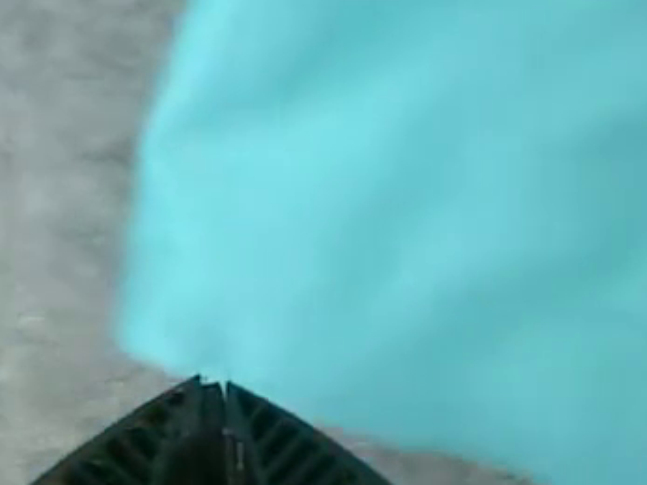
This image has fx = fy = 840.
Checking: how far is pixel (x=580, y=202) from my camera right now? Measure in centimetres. Around 21.0 centimetres.
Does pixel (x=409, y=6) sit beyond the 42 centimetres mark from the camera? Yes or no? No.
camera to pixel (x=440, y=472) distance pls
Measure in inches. Around 10.0 inches.
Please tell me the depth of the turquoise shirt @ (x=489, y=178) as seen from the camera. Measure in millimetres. Around 207 millimetres.
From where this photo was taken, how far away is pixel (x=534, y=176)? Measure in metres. Around 0.208 metres.
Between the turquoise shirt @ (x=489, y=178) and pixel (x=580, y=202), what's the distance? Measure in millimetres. Around 23 millimetres.
